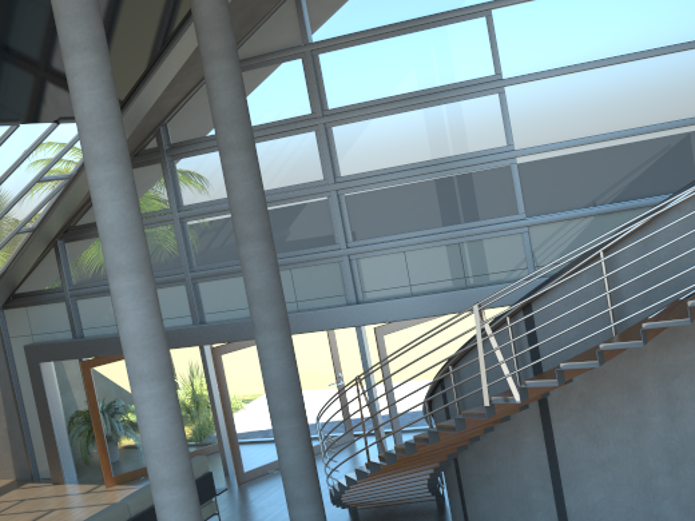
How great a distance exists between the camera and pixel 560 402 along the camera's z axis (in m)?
10.3

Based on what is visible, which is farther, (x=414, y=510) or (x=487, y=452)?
(x=414, y=510)

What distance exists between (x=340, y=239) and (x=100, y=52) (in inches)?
259

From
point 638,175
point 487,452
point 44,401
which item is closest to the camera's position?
point 487,452

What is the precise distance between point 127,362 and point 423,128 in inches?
260

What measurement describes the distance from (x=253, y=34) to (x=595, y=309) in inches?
308

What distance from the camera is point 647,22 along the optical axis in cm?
1441

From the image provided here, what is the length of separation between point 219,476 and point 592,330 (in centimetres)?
871

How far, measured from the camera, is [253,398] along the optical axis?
1685 centimetres

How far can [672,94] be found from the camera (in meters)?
14.4

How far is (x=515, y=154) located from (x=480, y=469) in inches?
192

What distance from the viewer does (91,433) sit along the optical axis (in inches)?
765

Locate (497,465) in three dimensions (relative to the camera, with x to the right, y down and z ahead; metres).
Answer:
(1.43, 1.95, 11.20)

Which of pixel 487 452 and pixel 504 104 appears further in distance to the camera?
pixel 504 104

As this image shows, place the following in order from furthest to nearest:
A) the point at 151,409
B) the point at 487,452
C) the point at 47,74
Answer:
the point at 47,74 → the point at 487,452 → the point at 151,409

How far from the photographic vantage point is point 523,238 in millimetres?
15083

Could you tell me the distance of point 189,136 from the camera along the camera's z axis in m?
16.7

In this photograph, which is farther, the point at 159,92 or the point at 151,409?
the point at 159,92

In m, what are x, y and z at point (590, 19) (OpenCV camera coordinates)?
(2.96, -2.94, 14.57)

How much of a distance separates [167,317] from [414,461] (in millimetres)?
7029

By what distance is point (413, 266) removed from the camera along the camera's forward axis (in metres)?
15.6

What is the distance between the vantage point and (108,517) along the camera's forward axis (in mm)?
12466

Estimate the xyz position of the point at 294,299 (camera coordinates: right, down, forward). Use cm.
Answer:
(-73, 55, 1637)
